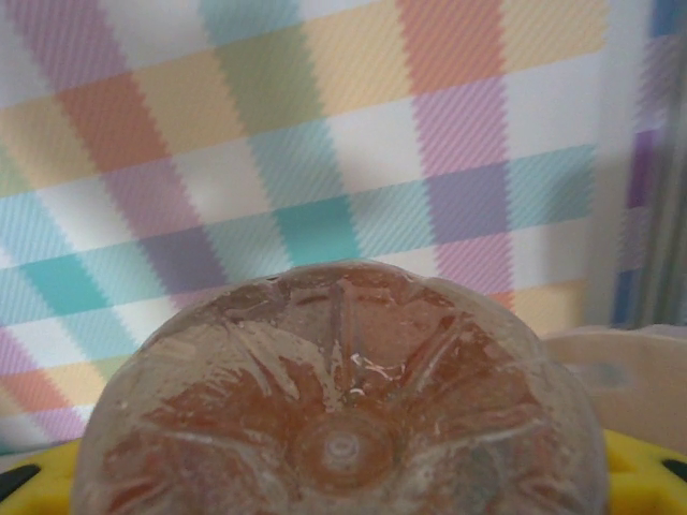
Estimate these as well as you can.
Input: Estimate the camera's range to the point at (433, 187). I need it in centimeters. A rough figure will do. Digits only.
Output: 46
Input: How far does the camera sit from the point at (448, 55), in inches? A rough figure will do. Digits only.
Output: 15
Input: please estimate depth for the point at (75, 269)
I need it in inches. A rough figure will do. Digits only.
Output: 21
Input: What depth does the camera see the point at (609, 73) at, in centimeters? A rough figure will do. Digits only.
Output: 40
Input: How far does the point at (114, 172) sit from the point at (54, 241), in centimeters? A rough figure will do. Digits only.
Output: 14
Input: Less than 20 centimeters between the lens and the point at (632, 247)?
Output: no
